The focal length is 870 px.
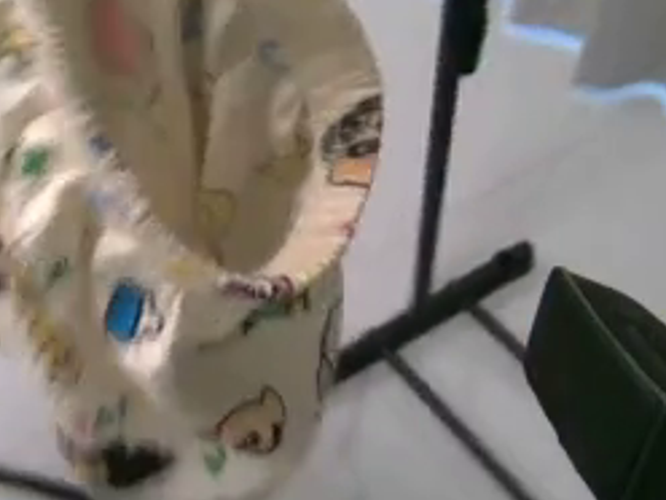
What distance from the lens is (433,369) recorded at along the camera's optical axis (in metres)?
1.265

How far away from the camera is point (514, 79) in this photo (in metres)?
1.581

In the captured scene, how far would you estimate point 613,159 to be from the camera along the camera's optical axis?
1469 mm

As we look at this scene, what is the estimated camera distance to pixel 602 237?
1.392 meters

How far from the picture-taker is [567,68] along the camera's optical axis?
1.584 metres

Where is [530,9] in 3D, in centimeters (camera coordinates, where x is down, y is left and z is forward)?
(-40.3, -31.9, 160.7)

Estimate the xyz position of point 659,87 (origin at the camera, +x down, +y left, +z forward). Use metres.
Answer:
(-0.251, -0.497, 1.527)

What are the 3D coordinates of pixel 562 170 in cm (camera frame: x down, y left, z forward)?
(-11.9, -34.4, 146.9)

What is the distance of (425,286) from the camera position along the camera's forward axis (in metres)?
1.218

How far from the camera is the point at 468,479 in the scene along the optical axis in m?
1.165

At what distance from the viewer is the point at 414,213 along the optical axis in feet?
4.704

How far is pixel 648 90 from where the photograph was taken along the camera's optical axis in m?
1.534
